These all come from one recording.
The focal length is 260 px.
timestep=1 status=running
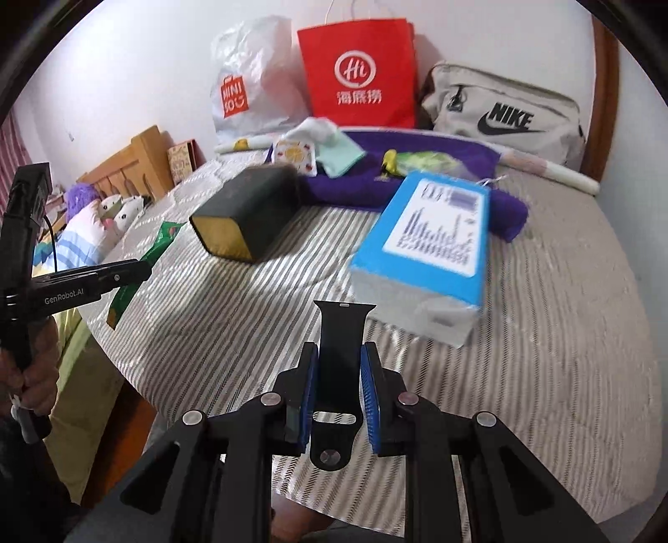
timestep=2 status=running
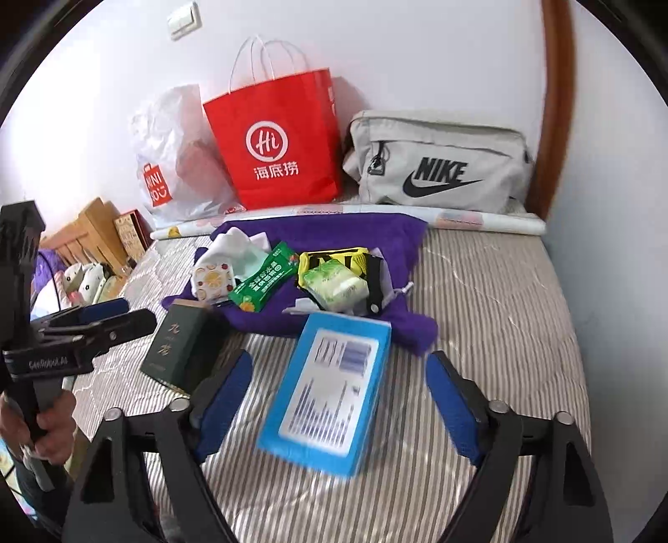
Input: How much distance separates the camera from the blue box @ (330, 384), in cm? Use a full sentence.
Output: The z-distance from the camera to the blue box @ (330, 384) is 22.3 centimeters.
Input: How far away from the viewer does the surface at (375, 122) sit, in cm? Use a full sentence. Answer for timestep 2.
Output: From where the picture was taken, the surface at (375, 122) is about 38.8 centimeters away.
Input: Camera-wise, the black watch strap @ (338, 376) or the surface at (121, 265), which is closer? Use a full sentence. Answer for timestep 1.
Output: Between the black watch strap @ (338, 376) and the surface at (121, 265), the one closer to the camera is the black watch strap @ (338, 376).
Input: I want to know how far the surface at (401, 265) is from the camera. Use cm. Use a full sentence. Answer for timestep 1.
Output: The surface at (401, 265) appears at a camera distance of 16.1 centimeters.
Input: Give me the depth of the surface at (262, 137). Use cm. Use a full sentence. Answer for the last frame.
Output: Measured from the camera, the surface at (262, 137) is 41.1 centimeters away.
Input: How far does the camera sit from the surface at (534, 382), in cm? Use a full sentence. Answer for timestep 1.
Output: The distance from the camera to the surface at (534, 382) is 14.9 centimeters.
